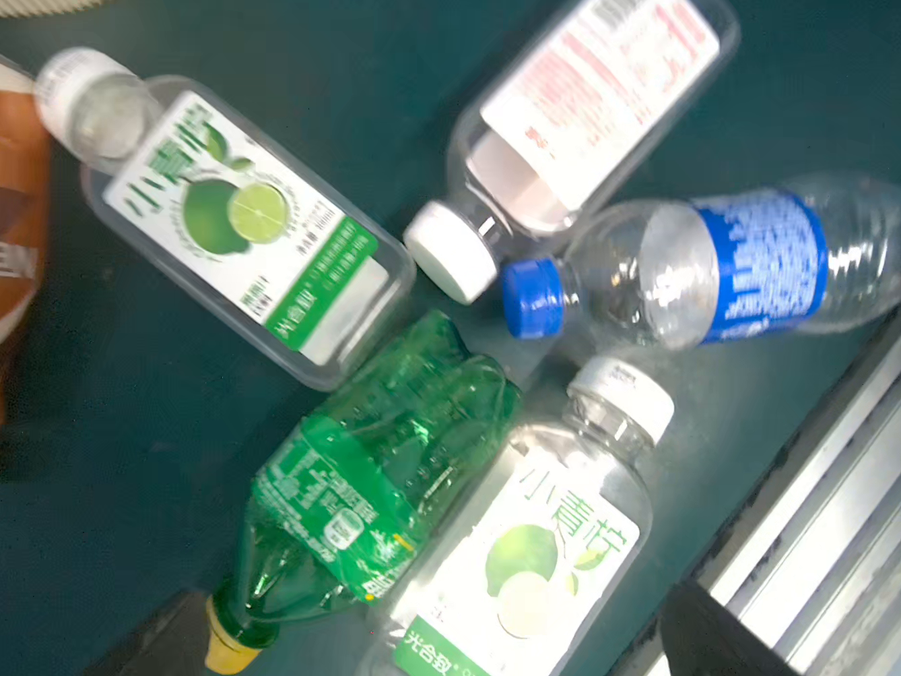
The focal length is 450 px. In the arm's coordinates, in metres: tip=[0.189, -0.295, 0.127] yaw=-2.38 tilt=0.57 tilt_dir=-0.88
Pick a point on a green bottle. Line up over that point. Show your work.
Green bottle: at (359, 484)
Going straight down, the gripper lands at: (416, 506)
Gap right in the image ≈ -0.021 m
Gap up in the image ≈ 0.009 m
Image right, in the arm's axes = (cos(yaw), sin(yaw)) = (cos(-2.38), sin(-2.38)) = (-0.724, -0.690)
Image up, in the arm's axes = (-sin(yaw), cos(yaw)) = (0.690, -0.724)
Move = gap right × image right + gap up × image up = -0.021 × (-0.724, -0.690) + 0.009 × (0.690, -0.724) = (0.021, 0.008) m
New position = tip + move = (0.189, -0.295) + (0.021, 0.008) = (0.210, -0.287) m
Distance to move = √(0.021² + 0.008²) = 0.022 m
Lined up to begin with (within 0.02 m)? 0.022 ≥ 0.02, so no
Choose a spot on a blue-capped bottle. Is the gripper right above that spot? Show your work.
Blue-capped bottle: at (674, 273)
Going straight down, the gripper lands at: (416, 506)
Gap right in the image ≈ 0.097 m
Gap up in the image ≈ 0.080 m
Image right, in the arm's axes = (cos(yaw), sin(yaw)) = (cos(-2.38), sin(-2.38)) = (-0.724, -0.690)
Image up, in the arm's axes = (-sin(yaw), cos(yaw)) = (0.690, -0.724)
Move = gap right × image right + gap up × image up = 0.097 × (-0.724, -0.690) + 0.080 × (0.690, -0.724) = (-0.015, -0.125) m
New position = tip + move = (0.189, -0.295) + (-0.015, -0.125) = (0.174, -0.420) m
Distance to move = √((-0.015)² + (-0.125)²) = 0.126 m
Lined up (within 0.02 m)? 0.126 ≥ 0.02, so no
